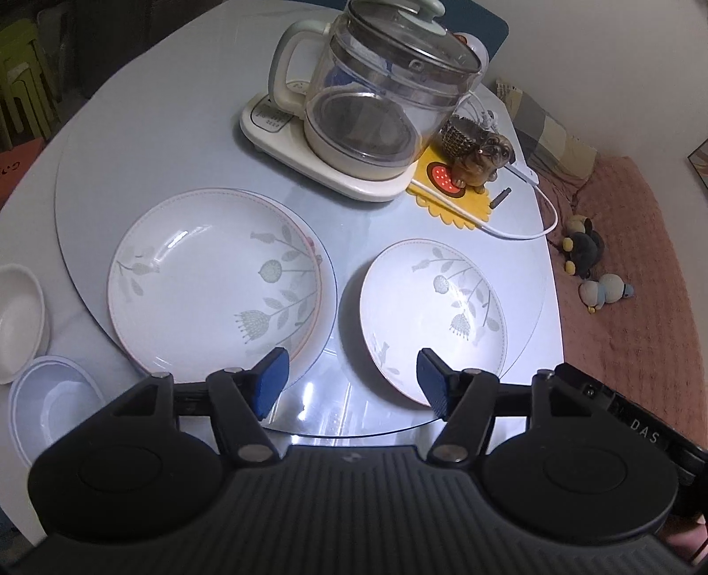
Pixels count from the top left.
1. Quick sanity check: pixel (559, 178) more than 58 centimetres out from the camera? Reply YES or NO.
YES
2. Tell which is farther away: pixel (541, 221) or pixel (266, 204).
Pixel (541, 221)
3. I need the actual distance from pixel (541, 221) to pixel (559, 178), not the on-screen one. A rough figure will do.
122 centimetres
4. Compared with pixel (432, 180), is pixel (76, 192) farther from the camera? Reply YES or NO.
NO
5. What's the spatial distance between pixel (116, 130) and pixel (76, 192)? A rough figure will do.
11 centimetres
